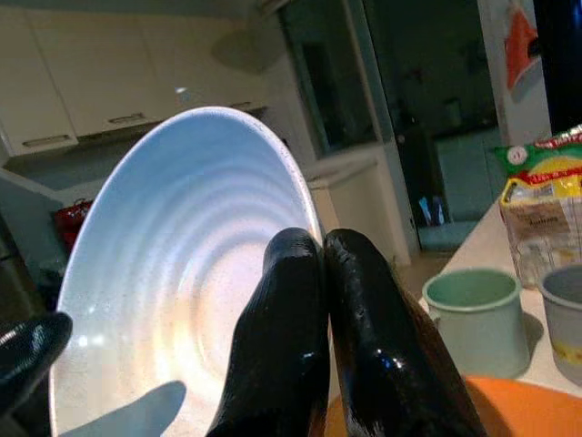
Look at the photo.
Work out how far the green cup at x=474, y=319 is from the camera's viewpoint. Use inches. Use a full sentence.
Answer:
From the lens, the green cup at x=474, y=319 is about 12.4 in away.
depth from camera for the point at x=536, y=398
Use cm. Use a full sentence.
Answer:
Looking through the camera, the point at x=536, y=398 is about 22.5 cm away.
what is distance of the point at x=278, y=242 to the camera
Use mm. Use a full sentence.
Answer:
The depth of the point at x=278, y=242 is 87 mm.
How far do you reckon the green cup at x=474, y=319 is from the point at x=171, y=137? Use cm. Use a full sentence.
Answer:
Between the green cup at x=474, y=319 and the point at x=171, y=137, the distance is 28.9 cm.
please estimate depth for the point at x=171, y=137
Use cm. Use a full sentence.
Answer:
The point at x=171, y=137 sits 16.1 cm from the camera.
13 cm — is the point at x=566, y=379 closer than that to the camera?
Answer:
No
